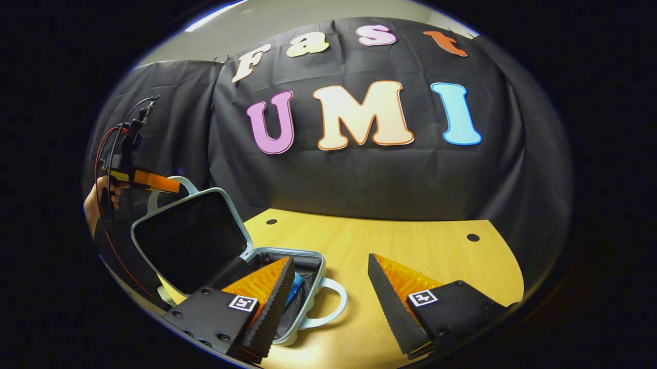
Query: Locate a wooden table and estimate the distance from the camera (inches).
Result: [411, 241], 19.5 in
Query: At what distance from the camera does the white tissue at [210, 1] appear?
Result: I don't see a white tissue.
